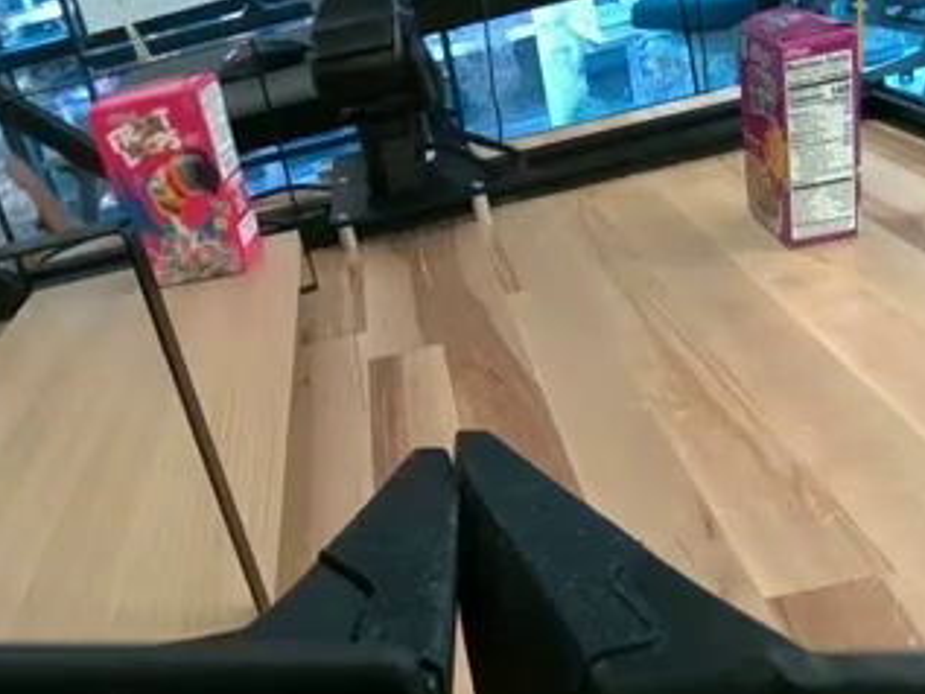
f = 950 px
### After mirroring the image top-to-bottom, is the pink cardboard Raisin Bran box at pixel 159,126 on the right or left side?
left

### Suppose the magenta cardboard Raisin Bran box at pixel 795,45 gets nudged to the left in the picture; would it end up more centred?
yes

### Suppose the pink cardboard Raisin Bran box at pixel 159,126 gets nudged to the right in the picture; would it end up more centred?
yes

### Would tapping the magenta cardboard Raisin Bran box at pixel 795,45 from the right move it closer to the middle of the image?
yes

